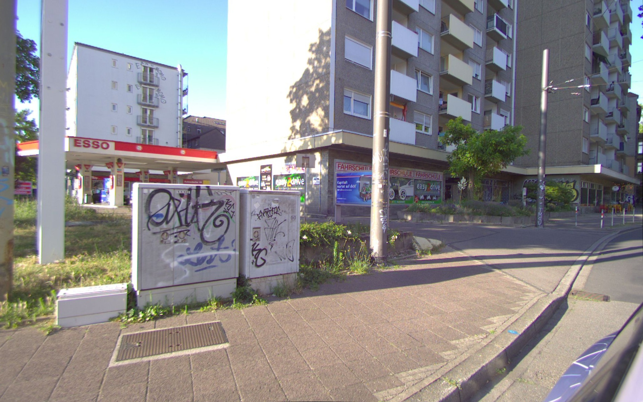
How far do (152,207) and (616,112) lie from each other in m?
47.6

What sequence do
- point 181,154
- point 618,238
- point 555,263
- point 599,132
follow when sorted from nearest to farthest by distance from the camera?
1. point 555,263
2. point 618,238
3. point 181,154
4. point 599,132

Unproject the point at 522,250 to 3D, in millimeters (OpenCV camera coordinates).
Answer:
(5385, 1352, 8703)

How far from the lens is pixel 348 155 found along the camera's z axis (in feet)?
59.6

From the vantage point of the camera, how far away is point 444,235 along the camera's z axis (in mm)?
10663

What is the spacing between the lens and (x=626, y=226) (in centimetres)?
1670

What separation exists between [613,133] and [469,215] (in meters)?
33.9

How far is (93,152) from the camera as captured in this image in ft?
73.7

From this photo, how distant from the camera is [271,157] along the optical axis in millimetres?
21551

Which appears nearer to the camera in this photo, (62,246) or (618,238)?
(62,246)

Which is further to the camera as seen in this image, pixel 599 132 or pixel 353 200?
pixel 599 132

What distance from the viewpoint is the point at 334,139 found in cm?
1632

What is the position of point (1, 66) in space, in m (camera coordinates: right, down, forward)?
(-3.29, -1.31, 3.46)

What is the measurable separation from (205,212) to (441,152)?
20270 millimetres

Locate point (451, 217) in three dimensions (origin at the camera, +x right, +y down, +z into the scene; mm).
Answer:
(6463, 957, 15999)

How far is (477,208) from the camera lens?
52.4 ft

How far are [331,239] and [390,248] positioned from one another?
1963mm

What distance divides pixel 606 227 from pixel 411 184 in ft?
33.0

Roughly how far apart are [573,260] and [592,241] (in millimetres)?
5012

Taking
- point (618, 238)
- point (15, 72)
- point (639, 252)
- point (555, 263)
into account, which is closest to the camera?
point (15, 72)

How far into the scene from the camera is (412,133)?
20.7m

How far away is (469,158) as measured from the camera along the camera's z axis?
59.9 feet

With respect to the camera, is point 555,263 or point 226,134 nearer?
point 555,263
